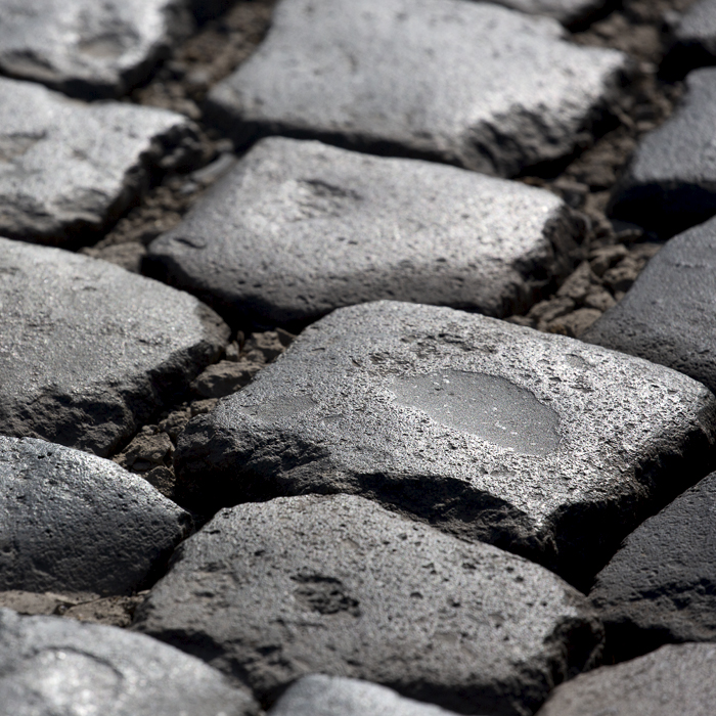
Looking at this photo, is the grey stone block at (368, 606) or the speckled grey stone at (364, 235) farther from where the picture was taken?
speckled grey stone
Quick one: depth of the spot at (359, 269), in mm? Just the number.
404
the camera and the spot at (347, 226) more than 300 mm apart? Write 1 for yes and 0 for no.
1
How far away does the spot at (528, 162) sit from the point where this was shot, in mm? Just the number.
474
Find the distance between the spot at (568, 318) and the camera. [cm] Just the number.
41.4
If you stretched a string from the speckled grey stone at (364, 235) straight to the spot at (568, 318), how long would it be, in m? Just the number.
0.071
